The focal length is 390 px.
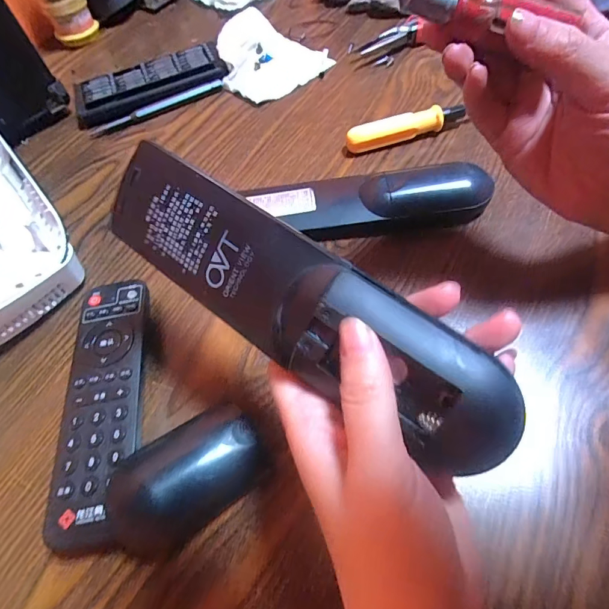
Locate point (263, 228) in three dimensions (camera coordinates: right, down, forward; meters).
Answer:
(-0.017, -0.031, 0.160)

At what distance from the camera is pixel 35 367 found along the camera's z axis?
26.4 centimetres

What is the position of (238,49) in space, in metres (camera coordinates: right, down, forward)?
(-0.070, -0.269, 0.414)

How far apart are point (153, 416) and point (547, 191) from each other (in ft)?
0.844

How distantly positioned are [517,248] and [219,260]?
0.731ft

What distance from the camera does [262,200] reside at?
303 millimetres

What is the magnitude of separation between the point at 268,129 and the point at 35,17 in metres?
0.336

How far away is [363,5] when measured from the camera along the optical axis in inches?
17.81

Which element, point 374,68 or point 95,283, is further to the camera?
point 374,68

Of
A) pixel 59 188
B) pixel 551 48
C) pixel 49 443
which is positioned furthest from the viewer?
pixel 59 188

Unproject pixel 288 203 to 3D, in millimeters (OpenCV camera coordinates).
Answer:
(-12, -77, 301)

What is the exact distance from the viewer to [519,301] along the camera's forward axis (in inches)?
10.40

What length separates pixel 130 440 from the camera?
8.42 inches

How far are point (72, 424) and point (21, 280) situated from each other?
0.365 feet

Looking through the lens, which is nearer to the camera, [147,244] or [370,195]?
[147,244]

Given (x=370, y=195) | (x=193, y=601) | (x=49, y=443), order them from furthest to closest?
(x=370, y=195), (x=49, y=443), (x=193, y=601)

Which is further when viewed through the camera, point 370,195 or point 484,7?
point 370,195

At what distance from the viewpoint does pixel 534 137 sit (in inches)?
8.03

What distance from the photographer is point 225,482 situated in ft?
0.678

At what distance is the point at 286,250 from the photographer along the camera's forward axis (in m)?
0.154

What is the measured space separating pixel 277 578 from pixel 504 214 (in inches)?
11.15

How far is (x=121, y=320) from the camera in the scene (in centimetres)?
25.4

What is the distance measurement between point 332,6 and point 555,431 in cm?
50.0
